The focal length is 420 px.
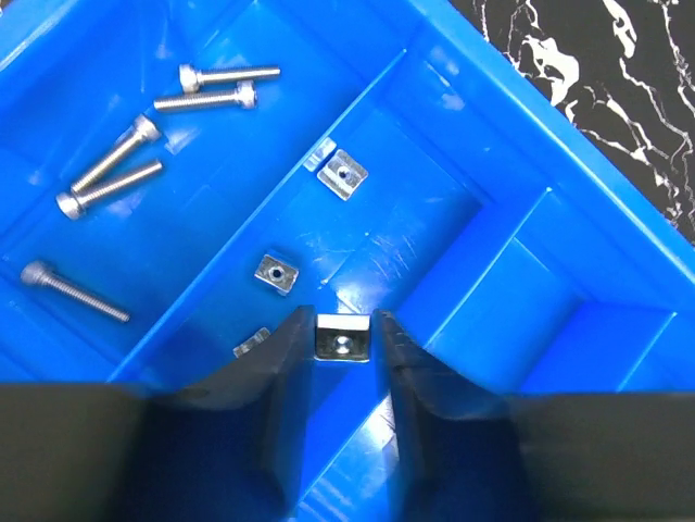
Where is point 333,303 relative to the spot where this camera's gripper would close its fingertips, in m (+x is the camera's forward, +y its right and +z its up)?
(0.068, -0.006, -0.001)

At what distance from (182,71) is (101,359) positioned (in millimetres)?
137

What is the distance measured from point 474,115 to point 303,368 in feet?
0.41

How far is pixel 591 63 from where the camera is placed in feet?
0.82

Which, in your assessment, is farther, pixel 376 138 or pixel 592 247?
pixel 376 138

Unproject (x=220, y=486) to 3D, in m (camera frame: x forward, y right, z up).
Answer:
(0.053, -0.016, -0.028)

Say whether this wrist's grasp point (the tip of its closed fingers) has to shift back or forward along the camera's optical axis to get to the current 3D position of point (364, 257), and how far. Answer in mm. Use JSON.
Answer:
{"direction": "forward", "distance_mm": 72}

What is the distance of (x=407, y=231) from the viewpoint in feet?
0.74

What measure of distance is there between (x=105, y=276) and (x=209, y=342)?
0.188ft

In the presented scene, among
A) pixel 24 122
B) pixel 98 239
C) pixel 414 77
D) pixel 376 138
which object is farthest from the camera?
pixel 376 138

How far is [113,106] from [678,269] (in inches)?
9.51

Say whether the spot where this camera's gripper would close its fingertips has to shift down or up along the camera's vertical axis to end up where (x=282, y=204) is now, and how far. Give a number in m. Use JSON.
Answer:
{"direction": "up", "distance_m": 0.048}

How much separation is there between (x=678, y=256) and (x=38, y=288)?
0.875 ft

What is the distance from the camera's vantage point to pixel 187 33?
0.625 feet

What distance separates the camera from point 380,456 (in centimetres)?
21.9

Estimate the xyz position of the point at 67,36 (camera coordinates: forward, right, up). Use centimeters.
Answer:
(13.5, -9.0, 7.3)

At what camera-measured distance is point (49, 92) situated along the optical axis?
0.14 m

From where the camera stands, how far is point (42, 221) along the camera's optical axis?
7.43 inches

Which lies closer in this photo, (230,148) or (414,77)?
(414,77)

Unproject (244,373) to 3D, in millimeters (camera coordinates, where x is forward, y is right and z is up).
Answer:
(85, -21, -22)

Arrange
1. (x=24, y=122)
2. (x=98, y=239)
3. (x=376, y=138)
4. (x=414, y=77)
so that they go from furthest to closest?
(x=376, y=138), (x=98, y=239), (x=414, y=77), (x=24, y=122)

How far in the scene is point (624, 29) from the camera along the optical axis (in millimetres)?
255

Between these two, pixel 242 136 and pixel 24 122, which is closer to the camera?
pixel 24 122

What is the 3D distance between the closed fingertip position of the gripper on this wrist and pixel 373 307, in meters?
0.07

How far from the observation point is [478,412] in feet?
0.14

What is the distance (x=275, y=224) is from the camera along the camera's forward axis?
0.21 metres

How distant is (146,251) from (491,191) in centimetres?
17.1
